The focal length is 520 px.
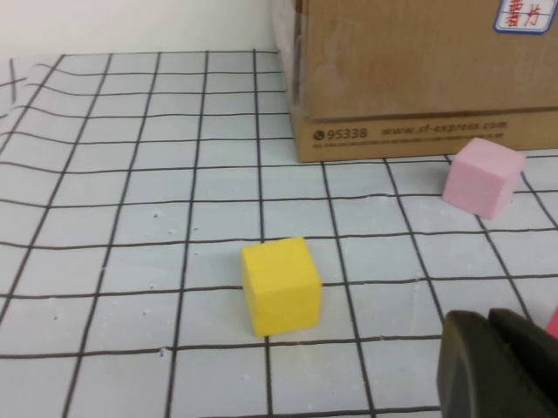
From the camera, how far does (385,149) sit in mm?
400

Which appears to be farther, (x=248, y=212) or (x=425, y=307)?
(x=248, y=212)

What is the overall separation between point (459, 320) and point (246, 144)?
33.4cm

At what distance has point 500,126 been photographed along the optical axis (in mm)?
393

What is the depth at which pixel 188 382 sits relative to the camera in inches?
10.27

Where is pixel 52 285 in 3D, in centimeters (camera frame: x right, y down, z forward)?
(-13.0, 4.1, 31.0)

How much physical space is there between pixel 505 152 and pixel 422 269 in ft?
0.34

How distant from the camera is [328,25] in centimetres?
32.6

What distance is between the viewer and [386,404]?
252 millimetres

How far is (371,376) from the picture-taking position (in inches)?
10.37

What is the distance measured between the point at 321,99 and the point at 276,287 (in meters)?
0.16

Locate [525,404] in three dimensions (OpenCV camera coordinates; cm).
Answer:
(3.5, 2.6, 7.4)

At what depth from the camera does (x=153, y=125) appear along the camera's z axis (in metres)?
0.45

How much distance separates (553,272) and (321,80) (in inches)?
7.35

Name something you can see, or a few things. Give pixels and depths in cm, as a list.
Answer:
- yellow cube (280, 285): 25.9 cm
- pink cube (483, 177): 33.9 cm

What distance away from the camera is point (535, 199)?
0.37 m

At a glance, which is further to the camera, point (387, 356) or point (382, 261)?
point (382, 261)

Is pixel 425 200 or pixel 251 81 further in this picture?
pixel 251 81
